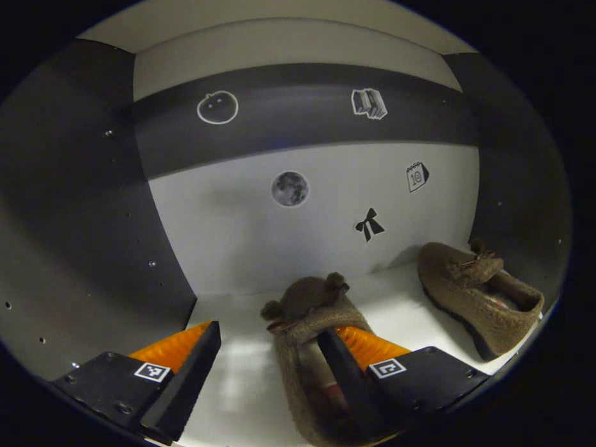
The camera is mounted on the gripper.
(1) From this vantage point, how far off is the back wall @ <253, 224>? Write numbers in words.
Solution: Twenty-two centimetres.
(2) what's the real distance the back wall @ <253, 224> to the white shelf @ <234, 378>
Write numbers in words.
Solution: Nineteen centimetres.
(3) How much distance separates the camera from point <346, 324>? Write numbers in words.
Solution: Thirteen centimetres.
(4) Depth to the white shelf @ <234, 378>, please. Write numbers in words.
Solution: Fourteen centimetres.
